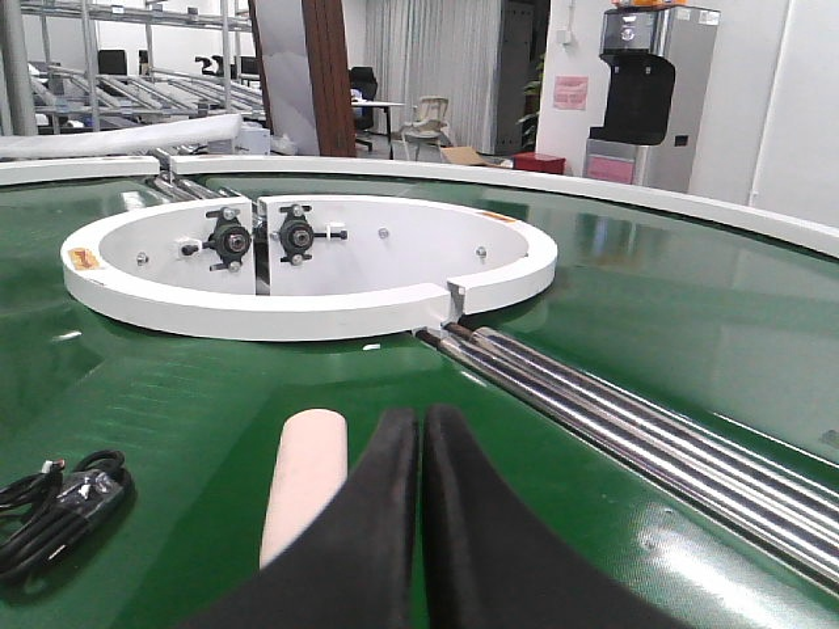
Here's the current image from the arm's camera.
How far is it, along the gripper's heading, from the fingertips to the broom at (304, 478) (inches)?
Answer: Roughly 7.0 inches ahead of the tips.
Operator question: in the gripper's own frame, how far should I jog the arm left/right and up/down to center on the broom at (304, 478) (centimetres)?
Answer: Move 5.8 centimetres left and 13.8 centimetres down.
